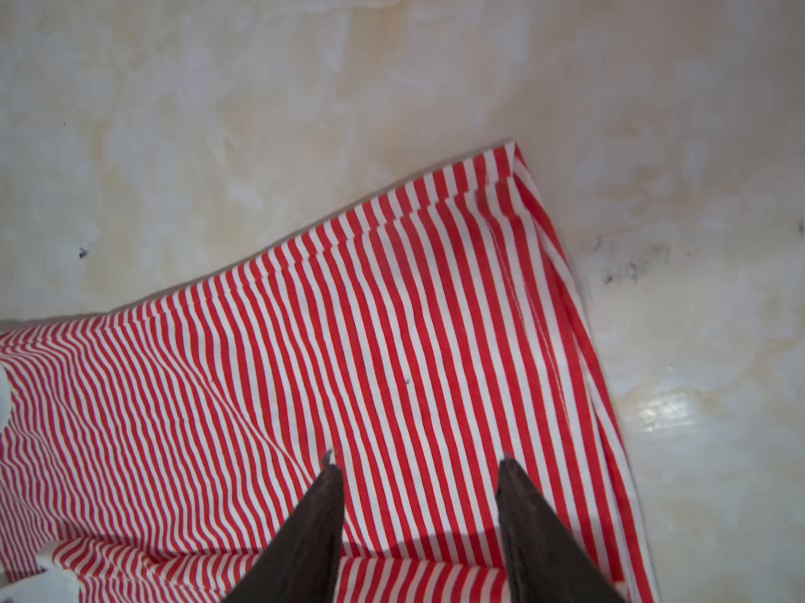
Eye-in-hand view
[request] How far is the striped cloth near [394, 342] beyond where the jaws currently end, along the gripper axis?
[A] 12.5 cm [B] 5.6 cm [C] 8.4 cm [D] 3.8 cm
[reply] C
[request] Looking at the gripper, is the striped cloth off to its left or its right?
[A] left [B] right
[reply] A
